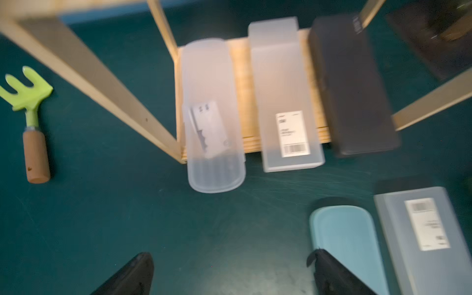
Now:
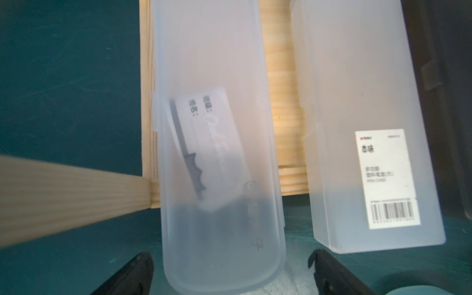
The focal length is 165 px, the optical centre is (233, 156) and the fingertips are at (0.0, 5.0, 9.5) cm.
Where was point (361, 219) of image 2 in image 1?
[278, 153]
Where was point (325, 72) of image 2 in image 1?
[264, 88]
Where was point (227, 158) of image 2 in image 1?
[216, 131]
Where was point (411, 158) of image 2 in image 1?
[305, 123]
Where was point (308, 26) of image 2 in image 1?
[255, 67]
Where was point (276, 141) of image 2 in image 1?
[242, 124]
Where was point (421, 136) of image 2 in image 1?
[312, 113]
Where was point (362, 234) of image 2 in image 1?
[279, 159]
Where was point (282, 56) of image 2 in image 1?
[248, 82]
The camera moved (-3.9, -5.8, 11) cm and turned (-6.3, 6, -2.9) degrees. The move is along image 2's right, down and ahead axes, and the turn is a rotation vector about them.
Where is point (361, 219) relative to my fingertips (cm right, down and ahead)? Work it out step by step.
Match in image 1: (278, 153)
Lens distortion: small
Corrected for the turn = (278, 153) rotated by (6.3, -6, 2.9) degrees = (261, 137)
Disparity in x = 261 - 361 = -100 px
Pixels from centre = 261 - 233 = 28 px
Depth = (focal length × move right - pixels from centre × move ahead) / disparity = (165 × (-3.9) - 28 × 11) / (-100) = (-643.5 - 308) / (-100) = -951.5 / (-100) = 9.5 cm
Right of the camera ≈ 7.4 cm
Down from the camera ≈ 3.4 cm
From the fingertips = (right, down, depth) - fingertips = (7.4, 3.4, 9.5) - (0.0, 5.0, 9.5) = (7.4, -1.6, 0.0) cm
Between the fingers? no
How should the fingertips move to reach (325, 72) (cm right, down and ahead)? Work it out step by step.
Match in image 1: (264, 88)
Lens distortion: small
Corrected for the turn = (264, 88) rotated by (6.3, -6, 2.9) degrees = (252, 68)
Disparity in x = 252 - 325 = -73 px
Pixels from centre = 252 - 233 = 19 px
Depth = (focal length × move right - pixels from centre × move ahead) / disparity = (165 × (-3.9) - 19 × 11) / (-73) = (-643.5 - 209) / (-73) = -852.5 / (-73) = 11.7 cm
Right of the camera ≈ 6.5 cm
Down from the camera ≈ -5.6 cm
From the fingertips = (right, down, depth) - fingertips = (6.5, -5.6, 11.7) - (0.0, 5.0, 9.5) = (6.5, -10.6, 2.2) cm
Between the fingers? no
